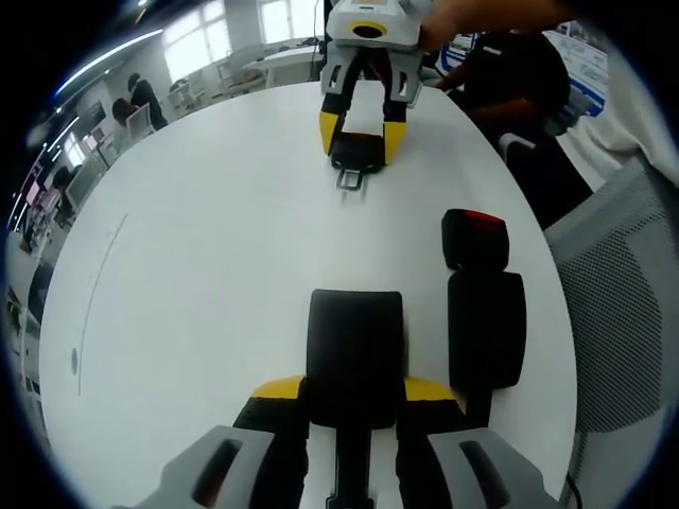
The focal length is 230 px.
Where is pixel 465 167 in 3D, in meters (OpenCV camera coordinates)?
(0.143, -0.126, 0.230)

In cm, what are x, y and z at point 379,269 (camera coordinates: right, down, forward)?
(2.2, 0.1, 16.7)

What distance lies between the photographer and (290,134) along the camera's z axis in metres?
0.27

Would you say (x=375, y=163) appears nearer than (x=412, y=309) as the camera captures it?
No

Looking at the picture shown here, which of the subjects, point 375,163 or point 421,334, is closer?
point 421,334

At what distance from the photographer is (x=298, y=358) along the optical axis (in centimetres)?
13.8

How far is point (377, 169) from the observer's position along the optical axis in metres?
0.22

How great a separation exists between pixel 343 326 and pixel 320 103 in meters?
0.40

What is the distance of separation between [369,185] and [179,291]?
8.16 inches

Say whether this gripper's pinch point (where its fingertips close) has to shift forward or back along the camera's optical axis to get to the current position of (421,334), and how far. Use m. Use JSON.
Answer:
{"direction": "forward", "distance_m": 0.028}

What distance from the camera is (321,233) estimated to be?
0.600 feet

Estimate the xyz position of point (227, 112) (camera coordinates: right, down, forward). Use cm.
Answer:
(-26.9, -34.6, 35.3)

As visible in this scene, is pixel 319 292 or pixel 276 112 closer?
pixel 319 292

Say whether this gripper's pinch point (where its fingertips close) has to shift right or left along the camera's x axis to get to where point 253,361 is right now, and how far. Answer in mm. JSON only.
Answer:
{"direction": "left", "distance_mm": 70}

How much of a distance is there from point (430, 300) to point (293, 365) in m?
0.11

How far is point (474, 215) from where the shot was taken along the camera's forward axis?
0.14 m

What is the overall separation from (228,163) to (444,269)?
28.3cm

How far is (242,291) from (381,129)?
26.8cm

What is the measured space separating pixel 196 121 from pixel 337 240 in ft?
1.73

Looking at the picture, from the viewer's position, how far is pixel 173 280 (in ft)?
0.54

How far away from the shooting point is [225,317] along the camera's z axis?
0.15 metres

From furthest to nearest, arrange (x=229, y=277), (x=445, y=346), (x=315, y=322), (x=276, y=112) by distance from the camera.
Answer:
(x=276, y=112) > (x=229, y=277) > (x=445, y=346) > (x=315, y=322)

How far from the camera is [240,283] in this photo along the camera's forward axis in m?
0.16

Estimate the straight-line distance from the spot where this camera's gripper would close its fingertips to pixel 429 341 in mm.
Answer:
58

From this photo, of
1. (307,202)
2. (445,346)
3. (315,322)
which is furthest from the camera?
(307,202)

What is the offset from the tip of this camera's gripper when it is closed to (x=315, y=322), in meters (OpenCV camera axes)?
(-0.020, -0.032, -0.007)

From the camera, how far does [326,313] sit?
11.0cm
